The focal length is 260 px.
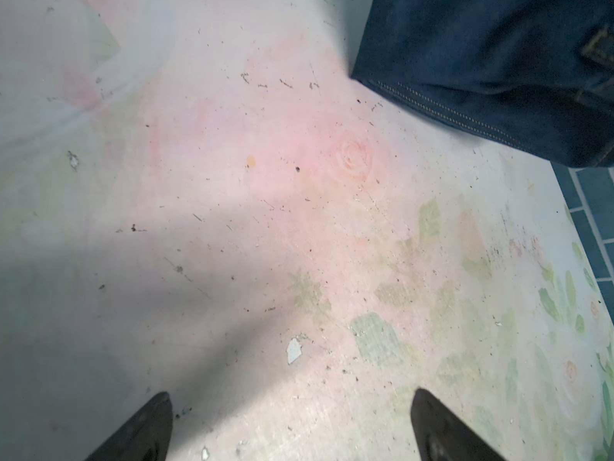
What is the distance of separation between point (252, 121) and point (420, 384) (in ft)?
0.686

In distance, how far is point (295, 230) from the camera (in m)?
0.164

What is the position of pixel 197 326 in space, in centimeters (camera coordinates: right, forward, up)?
(-5.3, 12.1, -4.4)

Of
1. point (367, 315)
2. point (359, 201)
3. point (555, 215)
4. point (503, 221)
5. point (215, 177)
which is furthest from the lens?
point (555, 215)

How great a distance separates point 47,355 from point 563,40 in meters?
0.312

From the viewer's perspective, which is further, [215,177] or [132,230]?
[215,177]

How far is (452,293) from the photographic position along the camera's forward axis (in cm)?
24.0

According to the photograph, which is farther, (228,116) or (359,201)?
(359,201)

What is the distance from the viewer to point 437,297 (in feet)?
0.745

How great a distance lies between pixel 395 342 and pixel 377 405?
1.61 inches

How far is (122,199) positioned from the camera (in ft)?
0.382

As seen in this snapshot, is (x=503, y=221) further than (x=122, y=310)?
Yes

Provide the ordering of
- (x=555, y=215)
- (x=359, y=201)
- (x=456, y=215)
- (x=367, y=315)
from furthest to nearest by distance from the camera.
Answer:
(x=555, y=215), (x=456, y=215), (x=359, y=201), (x=367, y=315)

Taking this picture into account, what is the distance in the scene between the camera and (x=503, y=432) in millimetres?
237

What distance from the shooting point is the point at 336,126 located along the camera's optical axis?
8.09 inches

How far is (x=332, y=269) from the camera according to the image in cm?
17.2

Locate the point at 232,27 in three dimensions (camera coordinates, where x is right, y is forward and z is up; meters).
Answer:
(-0.049, 0.173, 0.122)

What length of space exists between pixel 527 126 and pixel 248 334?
0.279 m

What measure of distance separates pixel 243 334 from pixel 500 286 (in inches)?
11.47

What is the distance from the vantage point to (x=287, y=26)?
0.201m

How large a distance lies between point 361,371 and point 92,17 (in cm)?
23.5

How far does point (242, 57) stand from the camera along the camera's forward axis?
17.2 centimetres

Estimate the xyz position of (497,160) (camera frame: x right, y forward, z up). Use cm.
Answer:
(24.6, 36.2, 8.4)
